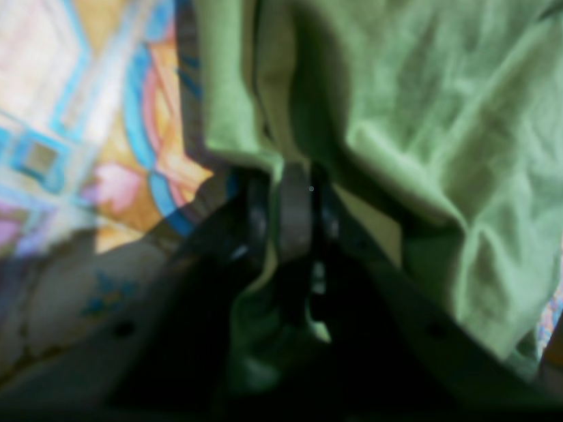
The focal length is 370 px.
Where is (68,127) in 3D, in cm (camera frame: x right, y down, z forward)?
(-5.2, -2.0, 9.1)

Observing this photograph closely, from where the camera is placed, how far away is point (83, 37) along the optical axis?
0.301 ft

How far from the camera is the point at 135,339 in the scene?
0.06 meters

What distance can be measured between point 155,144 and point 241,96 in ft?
0.09

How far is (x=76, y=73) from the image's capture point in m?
0.09

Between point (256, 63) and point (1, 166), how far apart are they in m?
0.07

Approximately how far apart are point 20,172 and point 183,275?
4.6 cm

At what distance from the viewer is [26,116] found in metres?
0.09

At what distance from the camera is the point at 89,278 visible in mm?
96

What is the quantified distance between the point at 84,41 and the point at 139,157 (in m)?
0.03

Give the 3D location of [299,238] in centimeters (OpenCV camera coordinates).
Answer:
(0.5, 0.7, 10.1)

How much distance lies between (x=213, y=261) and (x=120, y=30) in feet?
0.21

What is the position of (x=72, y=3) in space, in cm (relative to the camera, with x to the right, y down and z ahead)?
(-5.0, -5.0, 9.0)

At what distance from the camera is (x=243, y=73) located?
109mm

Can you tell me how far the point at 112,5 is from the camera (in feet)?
0.31

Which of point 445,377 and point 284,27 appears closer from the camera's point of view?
point 445,377

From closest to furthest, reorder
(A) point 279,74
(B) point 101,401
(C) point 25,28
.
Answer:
(B) point 101,401
(C) point 25,28
(A) point 279,74

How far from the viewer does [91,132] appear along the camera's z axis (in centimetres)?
9.5

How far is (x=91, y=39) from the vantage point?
9.3 centimetres

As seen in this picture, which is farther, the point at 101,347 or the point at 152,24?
the point at 152,24

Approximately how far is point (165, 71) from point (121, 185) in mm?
34

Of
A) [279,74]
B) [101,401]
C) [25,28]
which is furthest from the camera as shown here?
[279,74]

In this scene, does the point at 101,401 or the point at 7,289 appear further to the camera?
the point at 7,289
